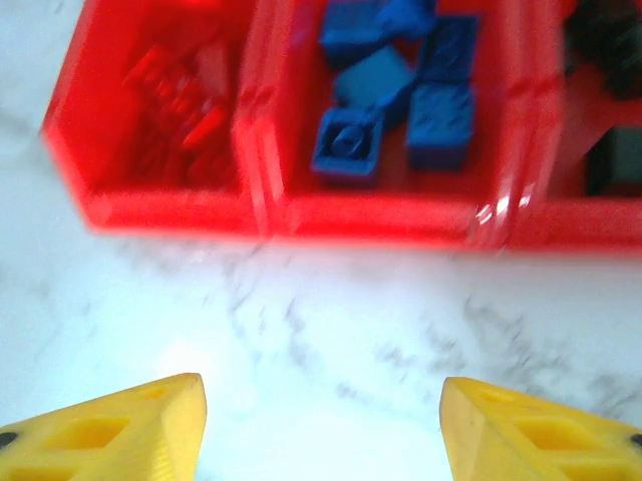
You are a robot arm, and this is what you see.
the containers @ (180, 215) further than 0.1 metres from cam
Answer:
Yep.
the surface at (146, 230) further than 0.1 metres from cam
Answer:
Yep.
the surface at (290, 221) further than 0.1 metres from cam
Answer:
Yep.
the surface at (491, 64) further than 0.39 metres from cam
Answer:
Nope.
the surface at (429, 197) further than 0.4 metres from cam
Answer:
Nope.
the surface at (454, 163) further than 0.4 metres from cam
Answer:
Nope.
